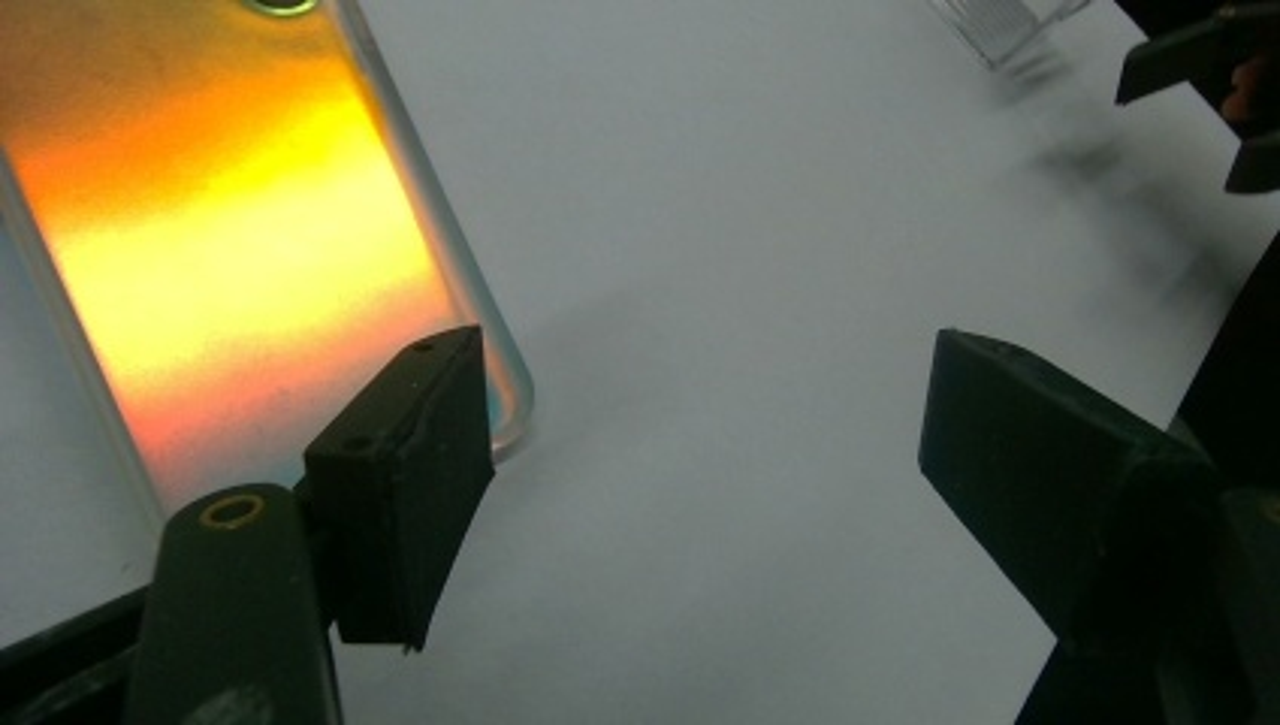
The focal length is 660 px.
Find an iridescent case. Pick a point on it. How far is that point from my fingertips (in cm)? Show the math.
Where the fingertips would meet: at (696, 406), depth ~ 11.4 cm
Iridescent case: at (233, 225), depth ~ 14.2 cm
Forward = object depth - fingertip depth = 14.2 - 11.4 = 2.8 cm
Right of the fingertips ~ -9.8 cm
Down from the fingertips ~ -3.8 cm
Total distance = sqrt(forward**2 + right**2 + down**2) = sqrt(2.8**2 + (-9.8)**2 + (-3.8)**2) = 10.9 cm
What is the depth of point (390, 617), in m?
0.071
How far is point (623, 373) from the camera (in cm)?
17.1
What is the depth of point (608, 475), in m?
0.158
